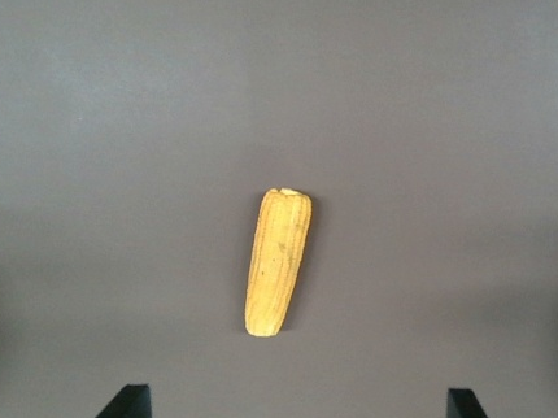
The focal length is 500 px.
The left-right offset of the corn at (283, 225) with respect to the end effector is 1.5 inches to the left.
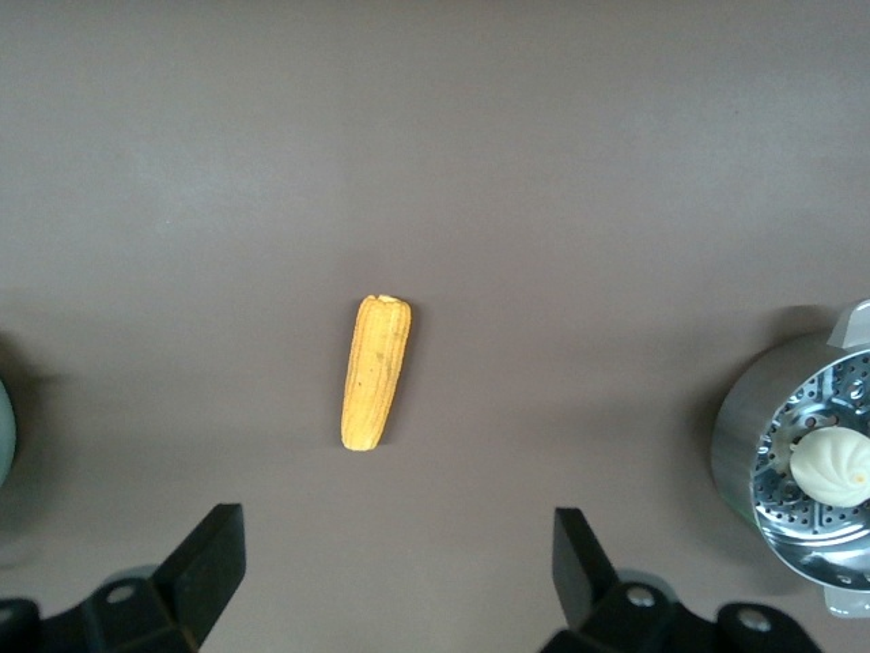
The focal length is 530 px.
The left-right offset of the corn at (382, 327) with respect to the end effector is 1.5 inches to the left.
